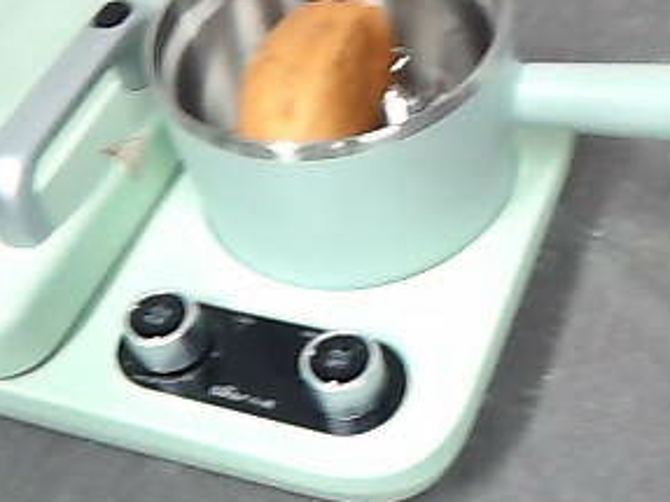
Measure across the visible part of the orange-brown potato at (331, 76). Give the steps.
Real size ≈ 6.3 cm
Opposite edges: (245, 65), (389, 84)
Size in the image = √((389 − 245)² + (84 − 65)²) = 145 px
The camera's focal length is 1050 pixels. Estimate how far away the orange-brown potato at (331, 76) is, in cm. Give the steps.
Depth = focal length × real size / size in the image = 1050 × 6.3 / 145 = 45.6 cm
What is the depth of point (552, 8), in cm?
66.0
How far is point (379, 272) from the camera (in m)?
0.46
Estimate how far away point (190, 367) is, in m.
0.45
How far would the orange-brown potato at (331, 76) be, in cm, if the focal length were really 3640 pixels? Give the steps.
Depth = focal length × real size / size in the image = 3640 × 6.3 / 145 = 158.2 cm
